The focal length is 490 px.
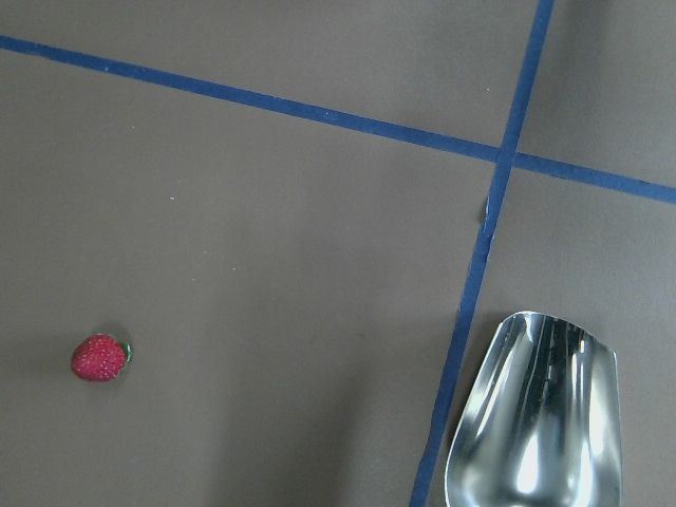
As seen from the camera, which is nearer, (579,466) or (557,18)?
(579,466)

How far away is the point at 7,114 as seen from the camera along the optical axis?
14.04 inches

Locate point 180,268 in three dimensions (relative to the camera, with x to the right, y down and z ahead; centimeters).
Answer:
(-11.0, 1.2, 33.8)

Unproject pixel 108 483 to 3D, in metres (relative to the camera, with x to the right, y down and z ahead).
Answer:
(-0.158, 0.159, 0.334)

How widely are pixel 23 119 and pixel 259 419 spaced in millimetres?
275

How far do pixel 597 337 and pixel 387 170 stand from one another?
0.564ft

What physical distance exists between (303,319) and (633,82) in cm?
26.5

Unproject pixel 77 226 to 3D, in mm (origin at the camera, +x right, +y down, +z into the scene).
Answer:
(-186, -18, 346)

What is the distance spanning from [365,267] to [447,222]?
61 mm

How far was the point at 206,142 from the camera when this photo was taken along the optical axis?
0.341m

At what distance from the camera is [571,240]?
1.030 feet

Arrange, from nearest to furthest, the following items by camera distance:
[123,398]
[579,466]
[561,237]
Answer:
[579,466] → [561,237] → [123,398]

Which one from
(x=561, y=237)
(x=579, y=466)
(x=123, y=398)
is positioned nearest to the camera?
(x=579, y=466)

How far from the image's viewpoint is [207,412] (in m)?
0.330

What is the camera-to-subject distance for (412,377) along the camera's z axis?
0.319 metres

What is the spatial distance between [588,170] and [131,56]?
32.4cm

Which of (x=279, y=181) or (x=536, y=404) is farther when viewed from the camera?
(x=279, y=181)

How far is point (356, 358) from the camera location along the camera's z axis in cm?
32.3

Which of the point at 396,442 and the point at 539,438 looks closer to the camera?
the point at 539,438

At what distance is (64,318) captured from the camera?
0.344 m

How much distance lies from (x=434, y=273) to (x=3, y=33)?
0.361 meters

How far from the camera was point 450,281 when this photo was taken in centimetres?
32.0

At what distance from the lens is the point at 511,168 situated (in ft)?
1.049
